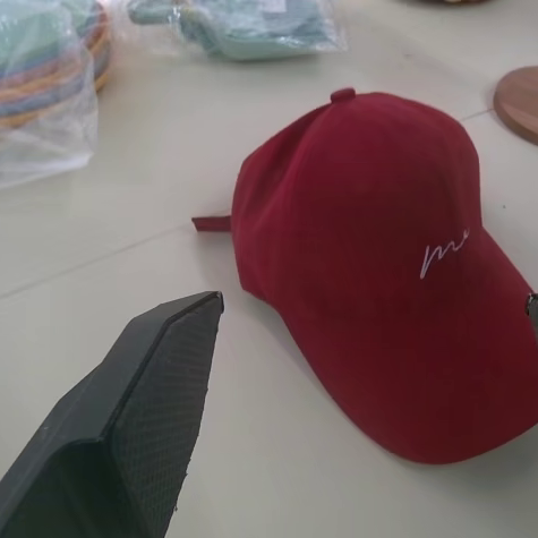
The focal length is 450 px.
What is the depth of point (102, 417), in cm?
5.8
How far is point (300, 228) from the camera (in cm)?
22.0
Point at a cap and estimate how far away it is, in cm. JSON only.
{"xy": [385, 266], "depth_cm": 22.0}
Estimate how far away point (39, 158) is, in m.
0.33
